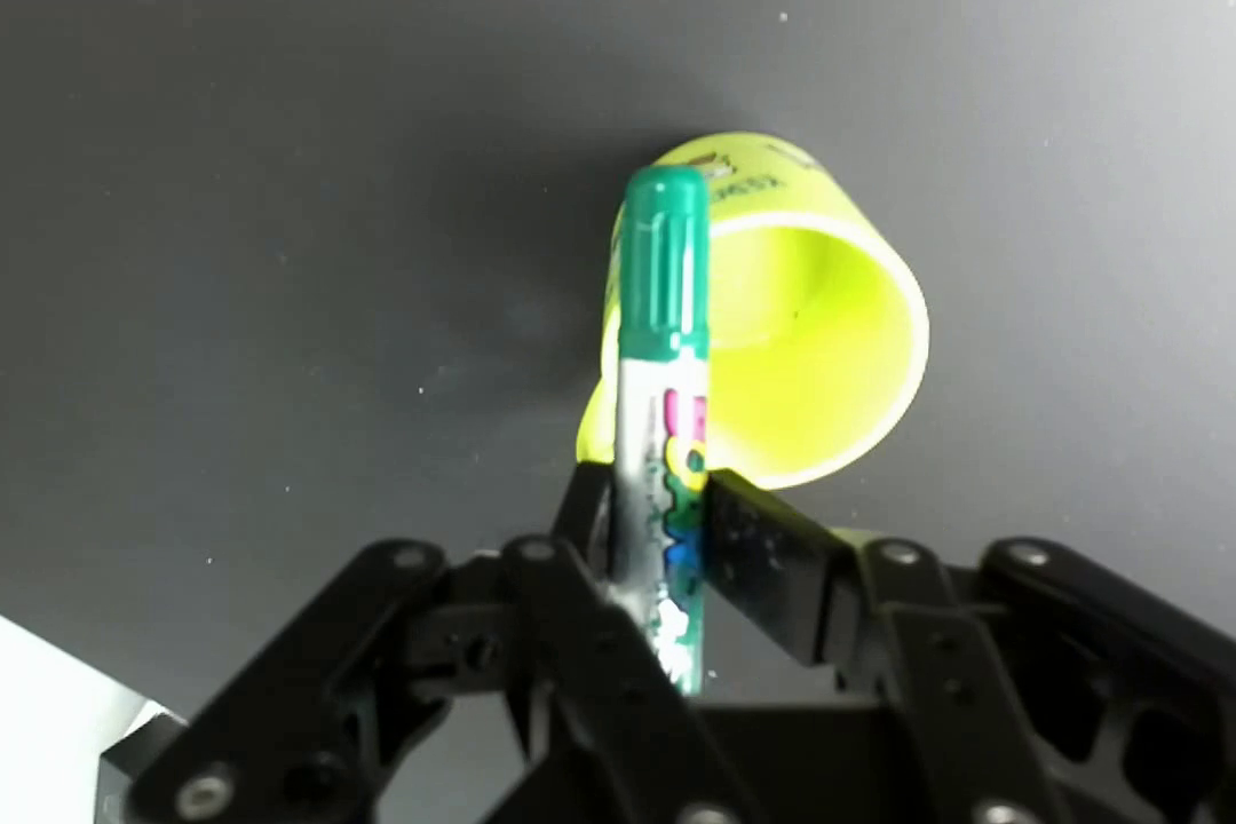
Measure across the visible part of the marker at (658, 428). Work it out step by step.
Physical size ≈ 1.6 cm
Edge pixels: (616, 428), (704, 430)
Size in the image = √((704 − 616)² + (430 − 428)²) = 88 px
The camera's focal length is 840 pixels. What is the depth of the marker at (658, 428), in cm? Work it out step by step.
Depth = focal length × physical size ÷ size in the image = 840 × 1.6 ÷ 88 = 15.3 cm
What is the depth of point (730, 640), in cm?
40.6
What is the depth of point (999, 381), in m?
0.33
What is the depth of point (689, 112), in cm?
28.9
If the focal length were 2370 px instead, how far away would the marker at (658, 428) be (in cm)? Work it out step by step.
Depth = focal length × physical size ÷ size in the image = 2370 × 1.6 ÷ 88 = 43.1 cm
